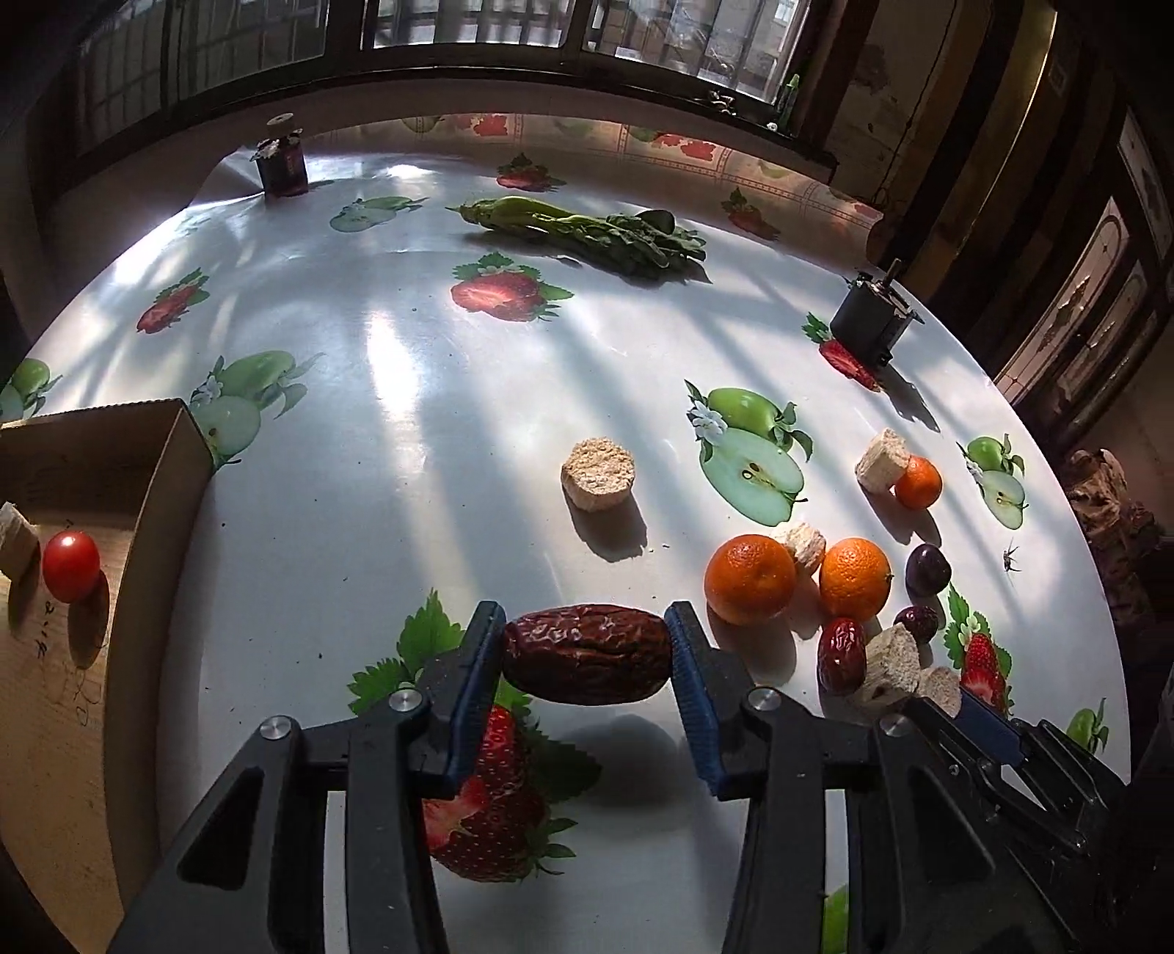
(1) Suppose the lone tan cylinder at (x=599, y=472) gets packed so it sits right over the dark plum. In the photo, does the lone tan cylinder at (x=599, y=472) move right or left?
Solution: right
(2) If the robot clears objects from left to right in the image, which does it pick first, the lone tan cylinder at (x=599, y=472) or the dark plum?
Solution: the lone tan cylinder
